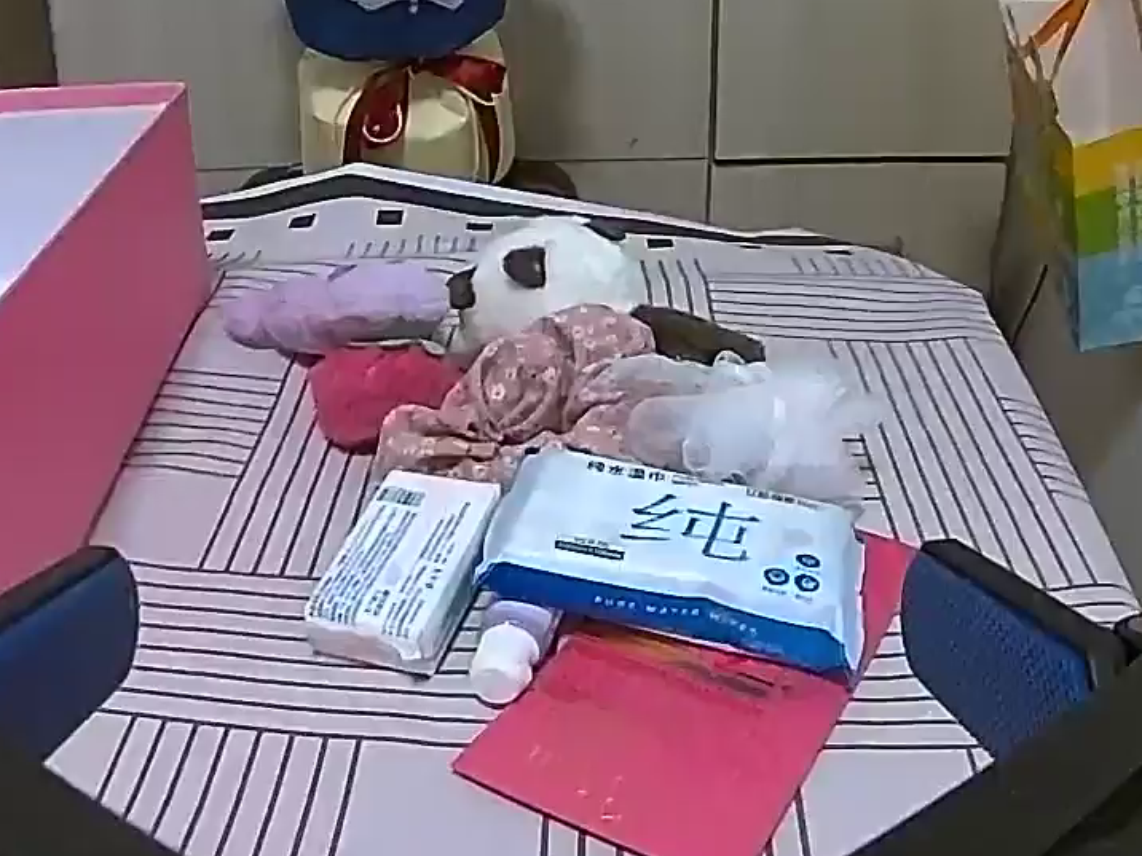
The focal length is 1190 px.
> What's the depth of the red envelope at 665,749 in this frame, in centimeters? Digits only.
32.5
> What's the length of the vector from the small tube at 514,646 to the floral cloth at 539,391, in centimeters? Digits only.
12.7
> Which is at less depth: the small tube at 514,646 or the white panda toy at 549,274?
small tube
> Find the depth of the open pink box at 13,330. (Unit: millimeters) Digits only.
358
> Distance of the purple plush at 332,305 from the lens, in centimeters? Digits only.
49.8
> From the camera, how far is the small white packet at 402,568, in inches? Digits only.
14.8
